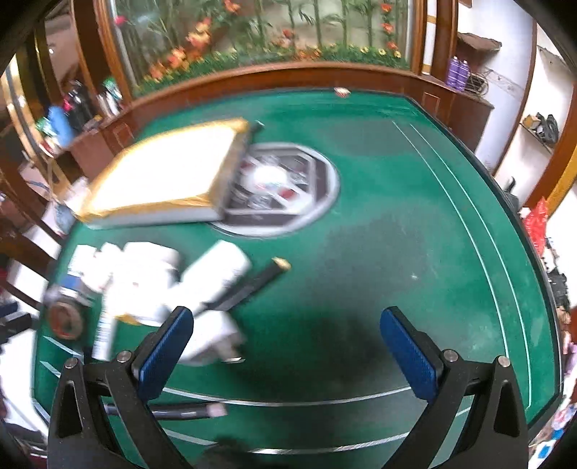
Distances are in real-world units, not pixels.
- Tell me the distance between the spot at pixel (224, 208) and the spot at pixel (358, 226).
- ~154 millimeters
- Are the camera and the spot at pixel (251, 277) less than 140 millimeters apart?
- No
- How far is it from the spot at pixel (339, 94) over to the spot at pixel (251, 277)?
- ~529 millimeters
